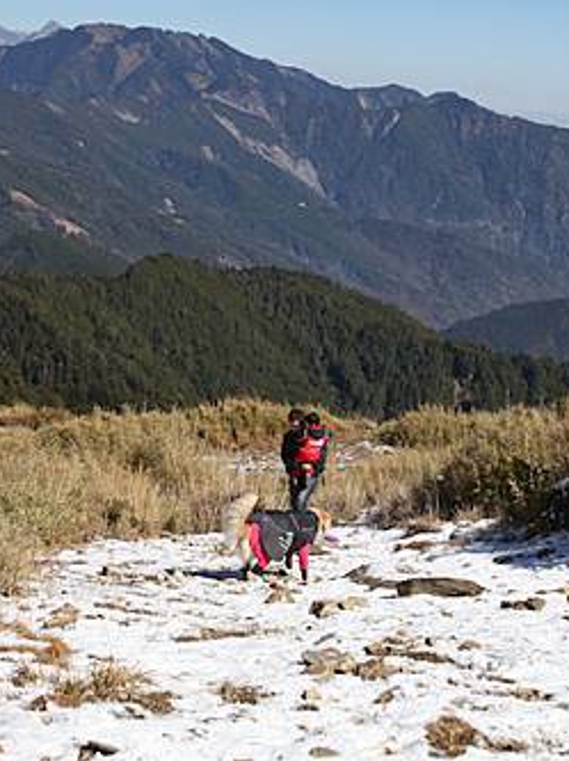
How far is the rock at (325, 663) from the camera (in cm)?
617.2
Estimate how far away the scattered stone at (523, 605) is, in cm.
784.2
